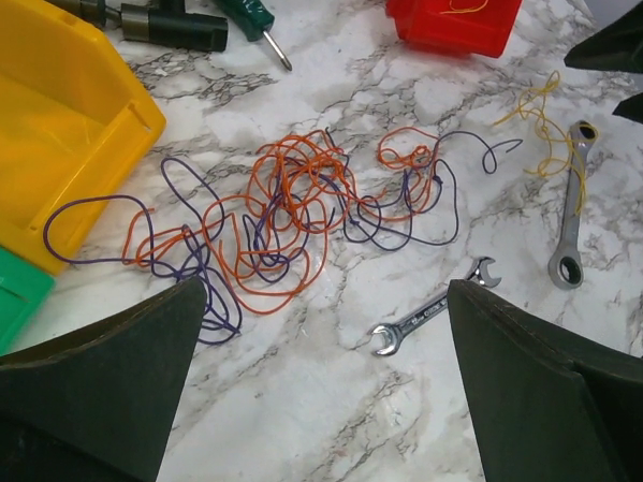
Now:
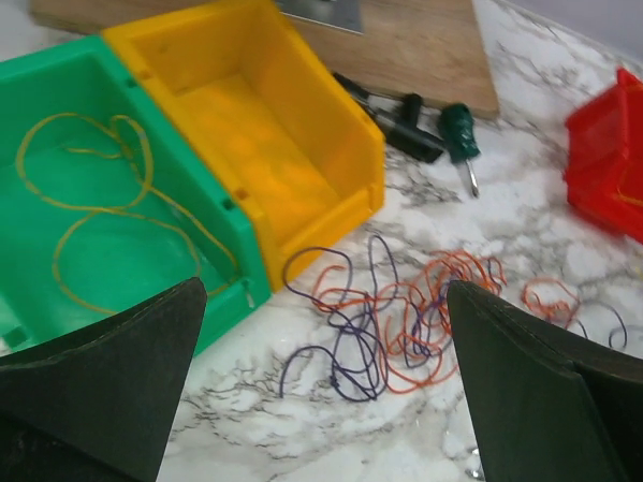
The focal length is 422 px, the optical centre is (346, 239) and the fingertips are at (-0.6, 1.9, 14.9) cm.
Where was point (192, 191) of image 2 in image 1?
out of view
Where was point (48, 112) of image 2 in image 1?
out of view
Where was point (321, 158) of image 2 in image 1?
[65, 92]
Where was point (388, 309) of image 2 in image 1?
[220, 234]
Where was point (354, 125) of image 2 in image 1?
[63, 33]
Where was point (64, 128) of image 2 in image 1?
out of view
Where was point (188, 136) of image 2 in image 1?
out of view
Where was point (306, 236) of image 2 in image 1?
[62, 194]
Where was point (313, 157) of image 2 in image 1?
[56, 94]
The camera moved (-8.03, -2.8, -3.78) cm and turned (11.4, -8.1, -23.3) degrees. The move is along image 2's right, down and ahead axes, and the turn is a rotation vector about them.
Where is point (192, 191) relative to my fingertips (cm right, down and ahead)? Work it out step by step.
In image 1: out of view, so can't triangulate
Depth ≈ 24.5 cm
Right of the camera = (x − centre x) × depth ÷ focal length = (192 − 346) × 24.5 ÷ 422 = -8.9 cm
Down from the camera = (y − centre y) × depth ÷ focal length = (191 − 239) × 24.5 ÷ 422 = -2.8 cm
From the fingertips = (right, down, depth) − fingertips = (-8.9, -2.8, 24.5) − (-0.6, 1.9, 14.9) = (-8.3, -4.7, 9.6) cm
Between the fingers? no
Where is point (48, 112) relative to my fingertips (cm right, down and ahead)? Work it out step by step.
In image 1: out of view, so can't triangulate
Depth ≈ 24.7 cm
Right of the camera ≈ -17.7 cm
Down from the camera ≈ -7.5 cm
From the fingertips = (right, down, depth) − fingertips = (-17.7, -7.5, 24.7) − (-0.6, 1.9, 14.9) = (-17.1, -9.4, 9.8) cm
Between the fingers? no
